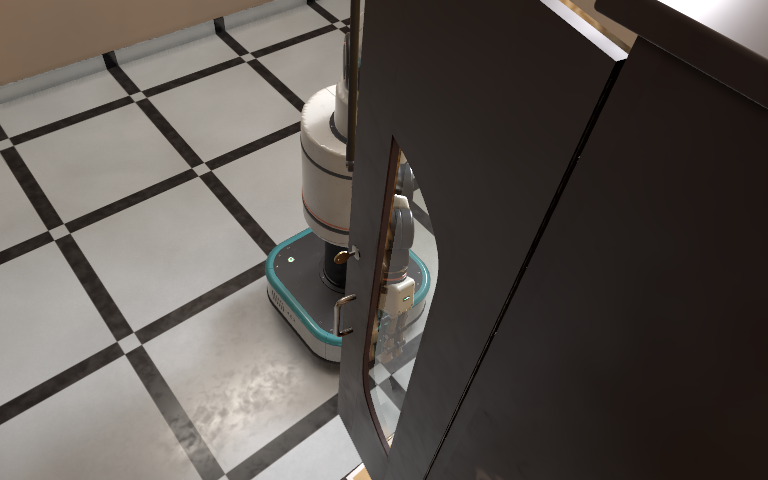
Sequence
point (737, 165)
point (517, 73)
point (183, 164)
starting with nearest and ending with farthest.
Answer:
1. point (737, 165)
2. point (517, 73)
3. point (183, 164)

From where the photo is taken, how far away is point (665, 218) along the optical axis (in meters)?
0.317

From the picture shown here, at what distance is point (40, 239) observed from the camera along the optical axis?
213.2 centimetres

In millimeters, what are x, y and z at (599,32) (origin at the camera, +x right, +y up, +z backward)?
(117, 113, -314)

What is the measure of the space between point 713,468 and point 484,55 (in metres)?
0.311

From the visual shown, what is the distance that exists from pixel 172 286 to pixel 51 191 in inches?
27.60

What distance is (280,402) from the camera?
1.824m

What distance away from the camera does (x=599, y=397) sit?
0.434 meters

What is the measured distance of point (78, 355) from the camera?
1.861 meters

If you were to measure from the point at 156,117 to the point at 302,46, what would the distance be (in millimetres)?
884

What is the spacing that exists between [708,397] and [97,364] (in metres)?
1.889

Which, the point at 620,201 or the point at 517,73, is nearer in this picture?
the point at 620,201

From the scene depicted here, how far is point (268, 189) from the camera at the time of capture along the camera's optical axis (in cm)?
239.2

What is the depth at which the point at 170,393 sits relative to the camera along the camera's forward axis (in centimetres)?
181.0

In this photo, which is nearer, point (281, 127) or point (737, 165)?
point (737, 165)

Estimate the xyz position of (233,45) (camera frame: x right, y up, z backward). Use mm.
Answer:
(-784, 1013, -3010)

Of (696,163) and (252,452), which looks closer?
(696,163)

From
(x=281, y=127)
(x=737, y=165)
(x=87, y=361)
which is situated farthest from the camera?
(x=281, y=127)

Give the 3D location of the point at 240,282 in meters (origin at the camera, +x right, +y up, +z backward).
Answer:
(-0.520, -0.154, -2.093)

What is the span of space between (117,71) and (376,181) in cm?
261.8

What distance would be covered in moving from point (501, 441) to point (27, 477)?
1.590 metres

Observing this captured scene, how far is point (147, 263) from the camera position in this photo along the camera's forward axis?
6.916ft

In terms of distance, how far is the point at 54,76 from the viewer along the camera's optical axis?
264.8 cm
